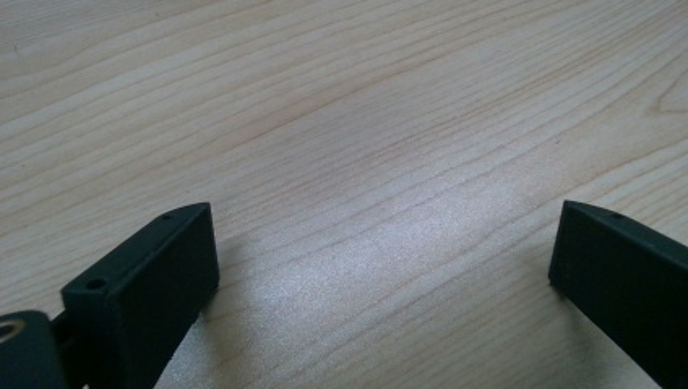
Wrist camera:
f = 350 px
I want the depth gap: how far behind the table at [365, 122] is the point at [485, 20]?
approximately 2.5 cm
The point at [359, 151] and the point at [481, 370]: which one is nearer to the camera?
the point at [481, 370]
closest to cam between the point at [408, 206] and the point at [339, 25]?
the point at [408, 206]
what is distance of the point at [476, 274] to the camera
approximately 11.6 cm
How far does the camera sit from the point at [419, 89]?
approximately 14.8 cm
